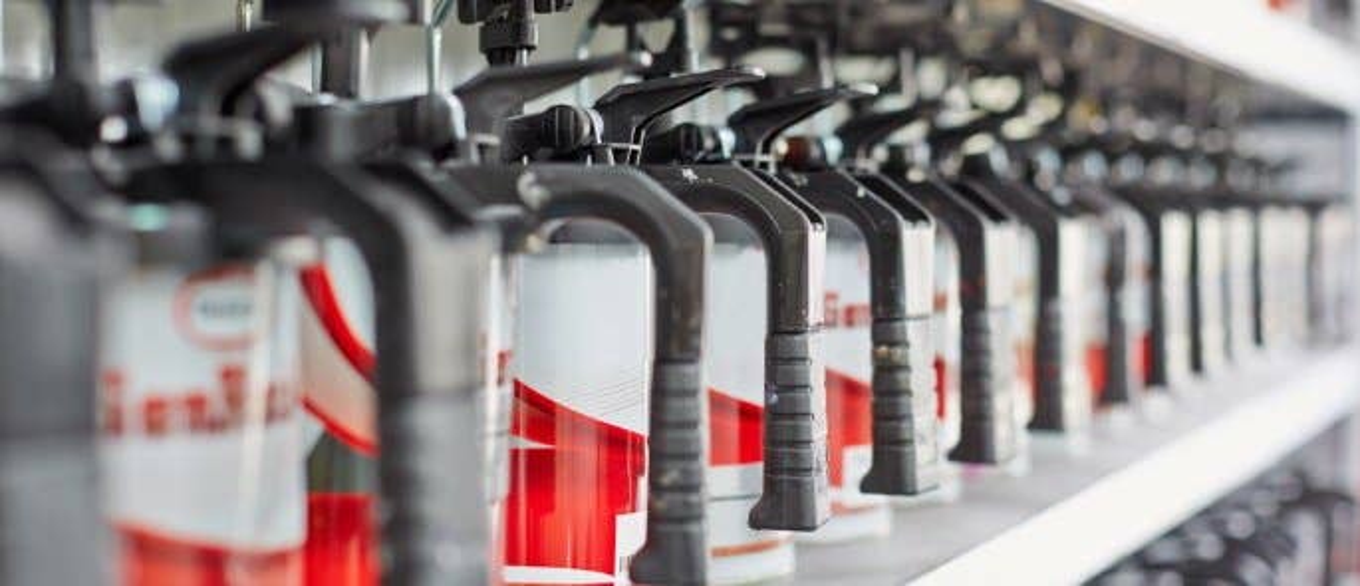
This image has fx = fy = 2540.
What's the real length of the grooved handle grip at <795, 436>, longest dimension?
68 mm
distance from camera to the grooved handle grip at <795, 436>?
887 mm
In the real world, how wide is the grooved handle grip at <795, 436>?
21 mm
